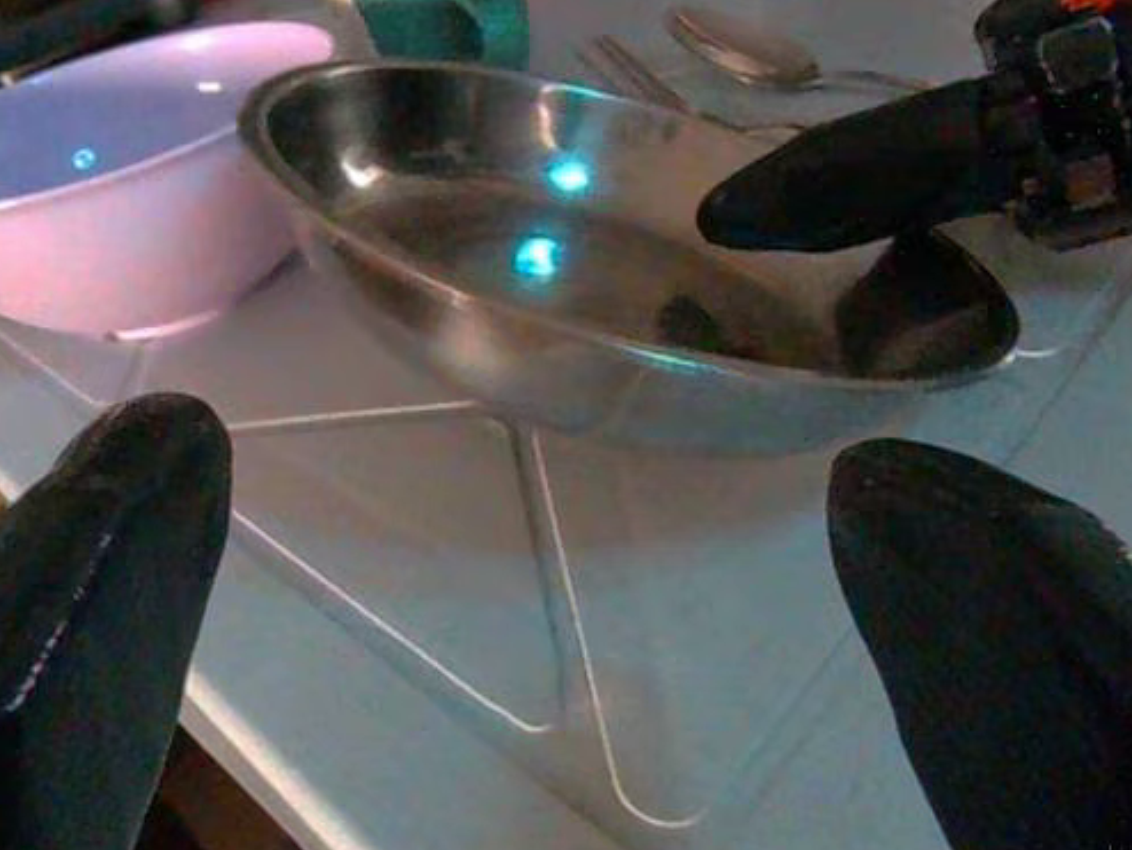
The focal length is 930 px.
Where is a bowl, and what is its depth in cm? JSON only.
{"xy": [498, 216], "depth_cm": 24.6}
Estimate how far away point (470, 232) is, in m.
0.238
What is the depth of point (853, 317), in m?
0.211
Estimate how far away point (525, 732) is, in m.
0.148
